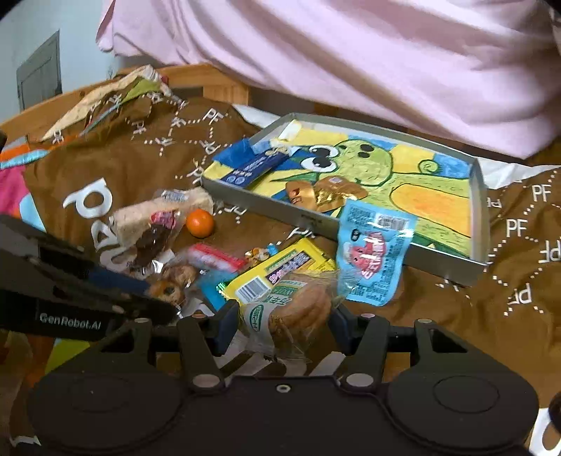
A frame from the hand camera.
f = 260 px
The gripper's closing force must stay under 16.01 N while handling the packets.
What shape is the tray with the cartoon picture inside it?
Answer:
The tray is rectangular.
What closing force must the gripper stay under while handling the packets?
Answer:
16.01 N
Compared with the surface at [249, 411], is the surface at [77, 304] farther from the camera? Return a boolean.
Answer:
True
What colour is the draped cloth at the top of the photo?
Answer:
The draped cloth is pale pink.
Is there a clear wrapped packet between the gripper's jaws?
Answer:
Yes, a clear wrapped packet is between the gripper's jaws.
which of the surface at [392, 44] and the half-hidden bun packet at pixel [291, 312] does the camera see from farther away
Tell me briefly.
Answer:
the surface at [392, 44]
